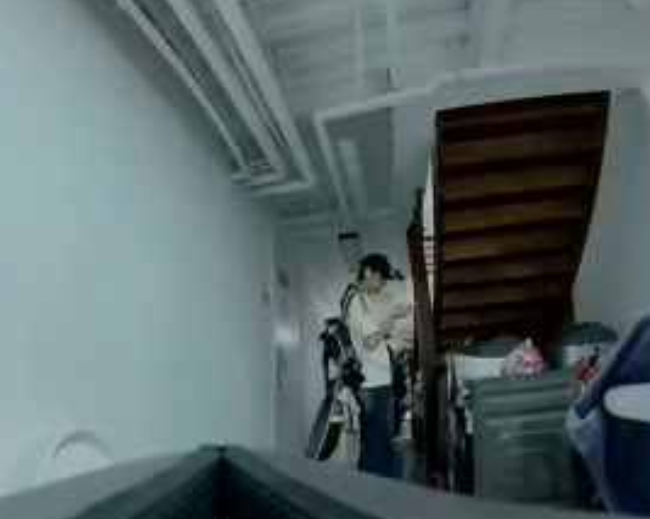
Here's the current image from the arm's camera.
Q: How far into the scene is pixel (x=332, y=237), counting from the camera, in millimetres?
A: 4068 mm
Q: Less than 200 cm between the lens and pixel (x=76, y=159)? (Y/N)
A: Y
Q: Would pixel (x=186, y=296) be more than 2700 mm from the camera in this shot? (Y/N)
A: N
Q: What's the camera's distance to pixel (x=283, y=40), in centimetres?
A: 185 cm
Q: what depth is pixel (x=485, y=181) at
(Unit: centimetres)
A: 272 cm
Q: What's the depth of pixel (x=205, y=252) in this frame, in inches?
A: 75 in
